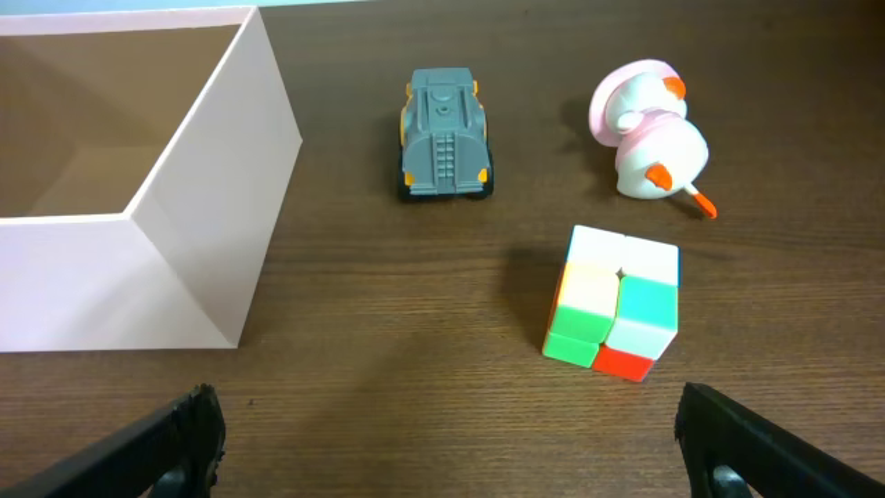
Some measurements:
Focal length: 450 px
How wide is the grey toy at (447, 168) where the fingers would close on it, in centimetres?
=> 5.2 centimetres.
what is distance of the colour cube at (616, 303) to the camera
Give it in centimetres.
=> 19.3 centimetres.
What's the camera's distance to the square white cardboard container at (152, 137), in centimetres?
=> 35.6 centimetres.
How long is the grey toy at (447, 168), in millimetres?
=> 83 millimetres.
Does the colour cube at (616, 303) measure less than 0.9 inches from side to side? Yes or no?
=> No.
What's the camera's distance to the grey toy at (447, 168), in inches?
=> 10.5 inches.
